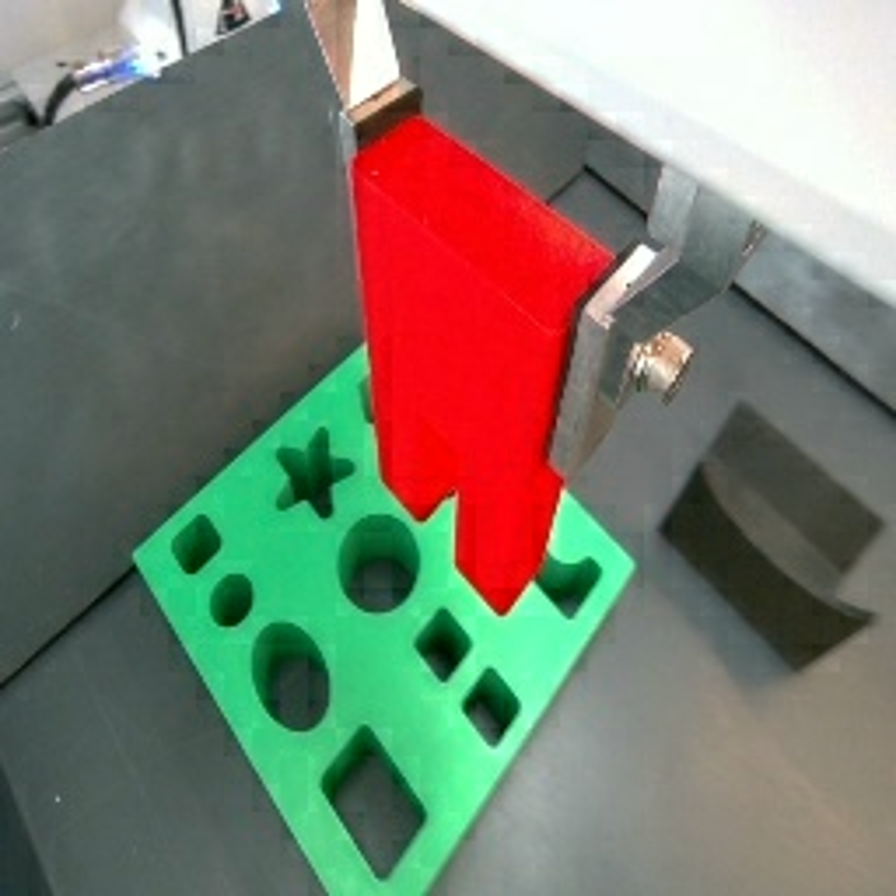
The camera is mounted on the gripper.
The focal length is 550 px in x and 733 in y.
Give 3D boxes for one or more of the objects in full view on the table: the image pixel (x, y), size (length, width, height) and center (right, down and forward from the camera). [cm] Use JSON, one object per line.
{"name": "black curved block", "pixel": [757, 519], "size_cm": [12.0, 11.6, 6.4], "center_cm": [24.6, 3.8, 40.9]}

